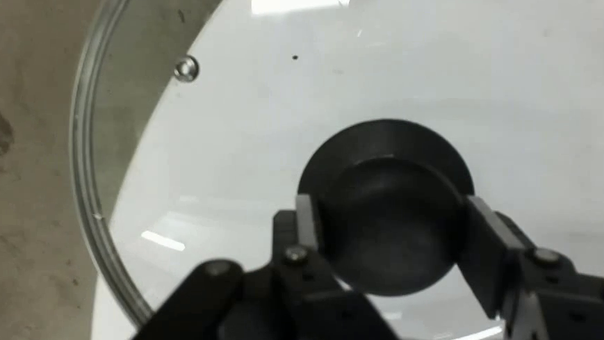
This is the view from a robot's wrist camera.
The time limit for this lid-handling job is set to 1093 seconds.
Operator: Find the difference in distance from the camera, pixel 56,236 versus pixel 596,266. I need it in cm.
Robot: Approx. 99.4 centimetres.
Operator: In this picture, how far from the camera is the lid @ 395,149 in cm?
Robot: Approx. 16.7 centimetres.
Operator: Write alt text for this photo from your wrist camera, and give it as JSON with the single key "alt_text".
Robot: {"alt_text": "A robot gripper's dark fingers around the black knob of a clear lid with a metal rim, over a white surface."}
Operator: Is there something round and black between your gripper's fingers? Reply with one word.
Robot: Yes
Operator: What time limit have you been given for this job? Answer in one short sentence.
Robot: The time limit is 1093 seconds.
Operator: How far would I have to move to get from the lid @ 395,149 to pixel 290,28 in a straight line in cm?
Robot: Approx. 14.6 centimetres.
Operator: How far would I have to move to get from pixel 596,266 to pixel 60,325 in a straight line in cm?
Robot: Approx. 137.0 centimetres.
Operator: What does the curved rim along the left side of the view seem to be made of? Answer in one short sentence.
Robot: The curved rim seems to be made of shiny metal.
